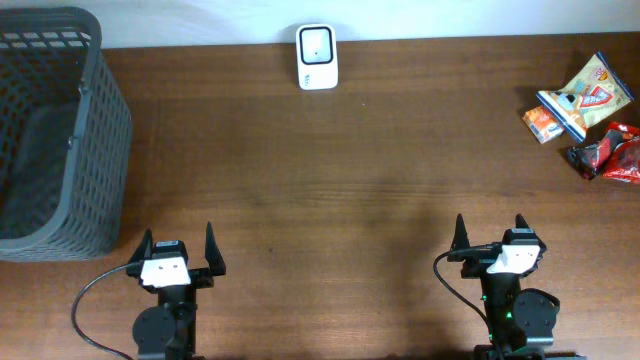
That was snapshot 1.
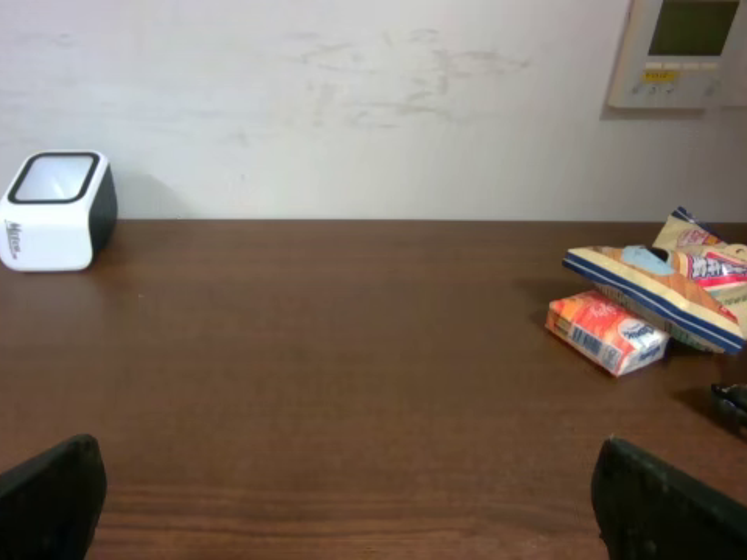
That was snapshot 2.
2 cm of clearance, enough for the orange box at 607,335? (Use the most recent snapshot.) no
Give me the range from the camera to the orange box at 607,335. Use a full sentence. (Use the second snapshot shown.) The depth of the orange box at 607,335 is 38.1 cm.
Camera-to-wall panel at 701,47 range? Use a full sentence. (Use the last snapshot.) The distance between the lens and the wall panel at 701,47 is 55.0 cm.
